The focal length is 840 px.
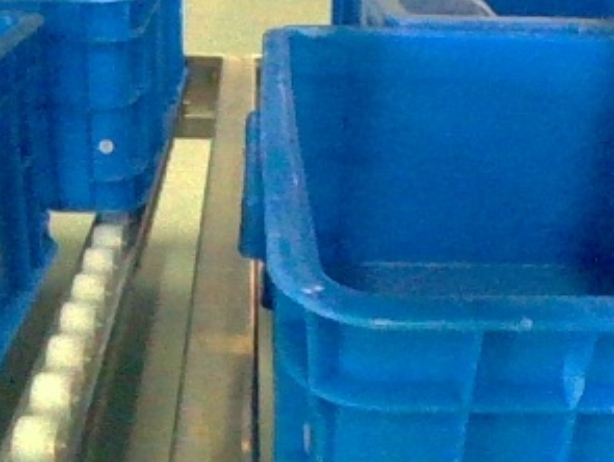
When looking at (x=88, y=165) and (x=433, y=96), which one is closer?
(x=433, y=96)

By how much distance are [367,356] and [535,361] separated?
43 millimetres

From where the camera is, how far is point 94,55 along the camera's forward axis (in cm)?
57.2

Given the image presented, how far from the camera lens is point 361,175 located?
21.34 inches

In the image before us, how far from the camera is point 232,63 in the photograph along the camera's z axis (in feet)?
3.19

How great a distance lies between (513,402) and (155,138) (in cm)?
51.2

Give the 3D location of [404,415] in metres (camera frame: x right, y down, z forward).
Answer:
(0.026, 0.049, 0.231)

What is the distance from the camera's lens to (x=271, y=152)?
1.028ft

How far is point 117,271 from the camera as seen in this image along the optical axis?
1.914ft

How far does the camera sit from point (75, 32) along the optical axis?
22.12 inches

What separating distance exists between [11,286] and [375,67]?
0.840 feet

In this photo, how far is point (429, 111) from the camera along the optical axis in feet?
1.72

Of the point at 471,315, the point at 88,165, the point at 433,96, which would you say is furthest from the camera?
the point at 88,165

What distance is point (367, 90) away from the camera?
516mm

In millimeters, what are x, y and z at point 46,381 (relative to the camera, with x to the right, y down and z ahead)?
(-144, 83, 463)

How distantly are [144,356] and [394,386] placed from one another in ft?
1.18

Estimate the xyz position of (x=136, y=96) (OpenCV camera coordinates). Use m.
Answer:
(-0.125, -0.099, 0.604)

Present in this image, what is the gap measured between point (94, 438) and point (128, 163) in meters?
0.22

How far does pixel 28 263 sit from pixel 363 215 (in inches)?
8.47

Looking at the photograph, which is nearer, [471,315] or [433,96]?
[471,315]

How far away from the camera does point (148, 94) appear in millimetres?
655

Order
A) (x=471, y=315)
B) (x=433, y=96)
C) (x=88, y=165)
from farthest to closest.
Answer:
1. (x=88, y=165)
2. (x=433, y=96)
3. (x=471, y=315)
